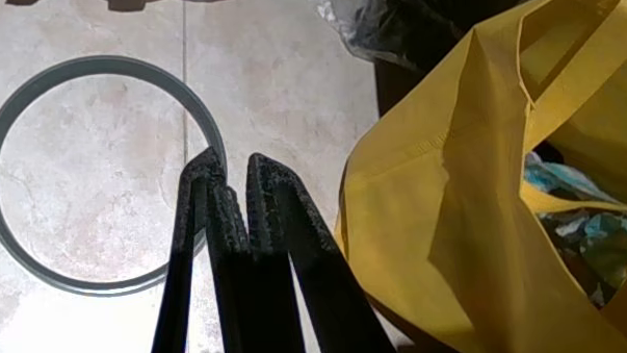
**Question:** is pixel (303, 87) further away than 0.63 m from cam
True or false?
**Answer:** true

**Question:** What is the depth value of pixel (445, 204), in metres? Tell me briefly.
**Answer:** Its depth is about 0.61 m.

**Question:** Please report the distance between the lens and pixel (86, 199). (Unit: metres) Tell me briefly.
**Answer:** Somewhere near 0.70 m.

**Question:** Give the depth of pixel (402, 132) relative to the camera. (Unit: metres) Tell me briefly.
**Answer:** Its depth is about 0.62 m.

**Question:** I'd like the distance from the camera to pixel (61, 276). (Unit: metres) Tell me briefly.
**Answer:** Maybe 0.67 m.

